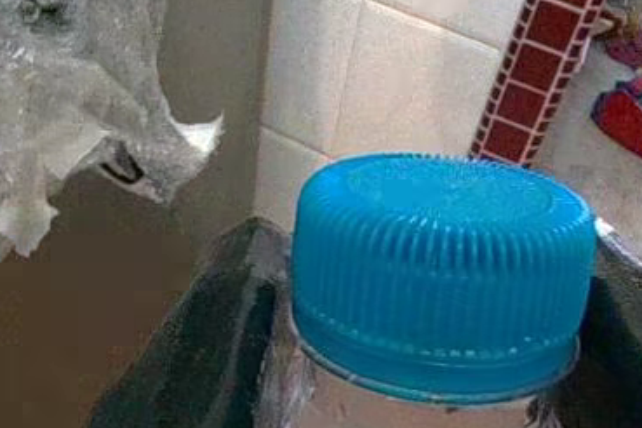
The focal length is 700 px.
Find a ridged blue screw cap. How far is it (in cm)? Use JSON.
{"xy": [439, 268], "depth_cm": 6.0}
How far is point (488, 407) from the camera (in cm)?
6.7
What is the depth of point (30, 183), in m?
0.379
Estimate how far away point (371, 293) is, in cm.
6.3
